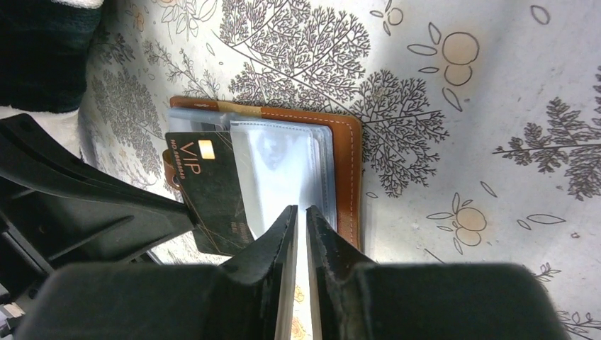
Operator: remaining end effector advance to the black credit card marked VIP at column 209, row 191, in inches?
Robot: 1.1
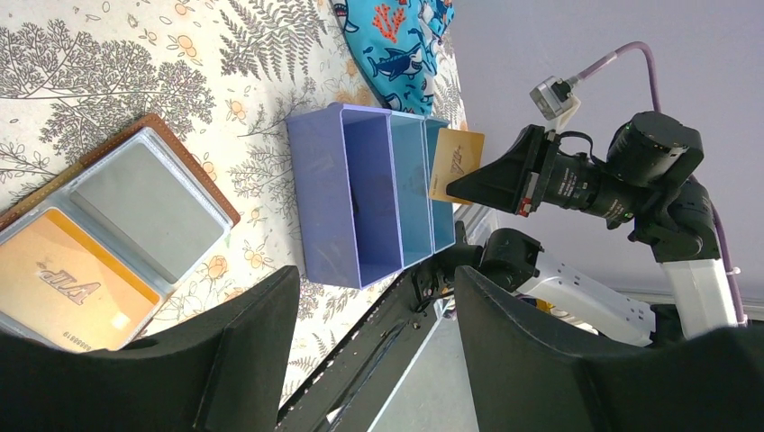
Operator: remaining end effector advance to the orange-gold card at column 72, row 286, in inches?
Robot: 1.2
